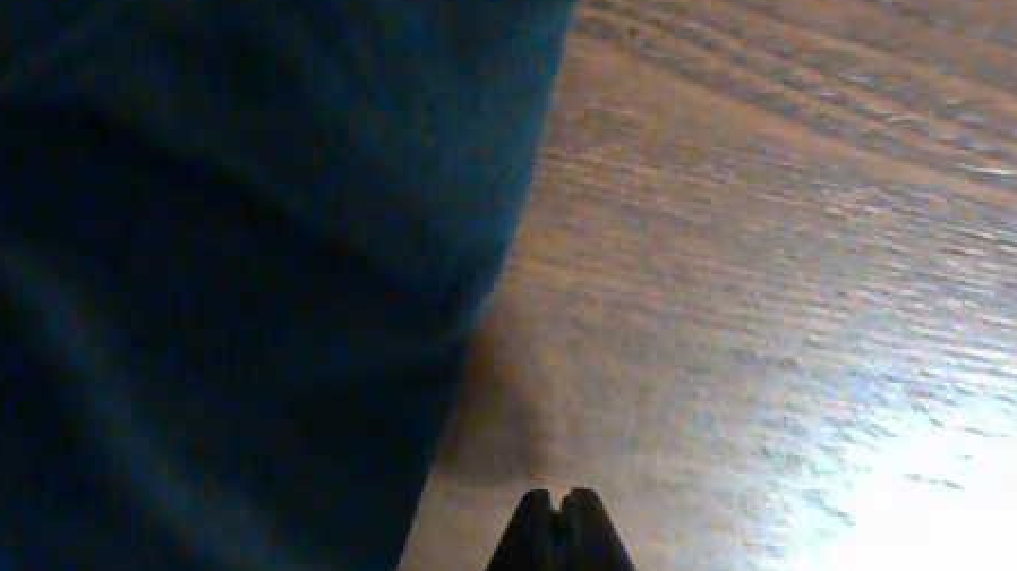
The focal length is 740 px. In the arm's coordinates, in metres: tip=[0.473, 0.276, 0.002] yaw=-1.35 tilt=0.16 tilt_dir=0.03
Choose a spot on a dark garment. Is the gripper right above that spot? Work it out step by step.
Dark garment: at (139, 266)
Spot straight below the gripper: (560, 480)
Offset right in the image: about -0.052 m
Offset up in the image: about 0.033 m
Image right, in the arm's axes = (cos(yaw), sin(yaw)) = (cos(-1.35), sin(-1.35)) = (0.219, -0.976)
Image up, in the arm's axes = (-sin(yaw), cos(yaw)) = (0.976, 0.219)
Move = offset right * image right + offset up * image up = -0.052 * (0.219, -0.976) + 0.033 * (0.976, 0.219) = (0.021, 0.058) m
Goal = tip + move = (0.473, 0.276) + (0.021, 0.058) = (0.494, 0.334) m
Distance to move = sqrt(0.021^2 + 0.058^2) = 0.062 m
Lined up (within 0.02 m)? 0.062 >= 0.02, so no
